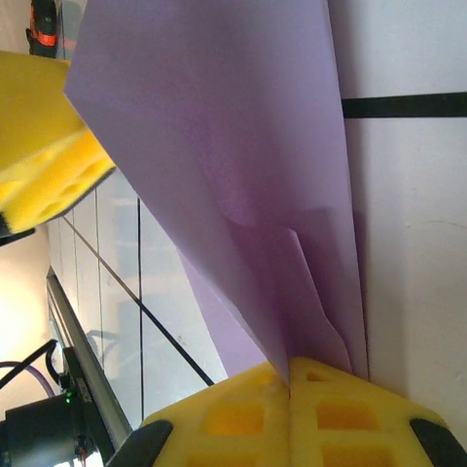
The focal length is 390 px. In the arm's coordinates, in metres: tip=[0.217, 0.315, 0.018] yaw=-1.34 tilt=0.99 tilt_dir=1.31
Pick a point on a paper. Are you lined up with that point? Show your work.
Paper: pixel (209, 97)
Going straight down, the gripper lands at: (314, 370)
Offset right in the picture: about -0.009 m
Offset up in the picture: about 0.067 m
Picture right, in the arm's axes = (cos(yaw), sin(yaw)) = (cos(-1.34), sin(-1.34)) = (0.229, -0.973)
Picture up, in the arm's axes = (-sin(yaw), cos(yaw)) = (0.973, 0.229)
Move = offset right * picture right + offset up * picture up = -0.009 * (0.229, -0.973) + 0.067 * (0.973, 0.229) = (0.063, 0.024) m
Target = tip + move = (0.217, 0.315) + (0.063, 0.024) = (0.280, 0.339) m
Distance to move = sqrt(0.063^2 + 0.024^2) = 0.067 m
Lined up (within 0.02 m)? 0.067 >= 0.02, so no
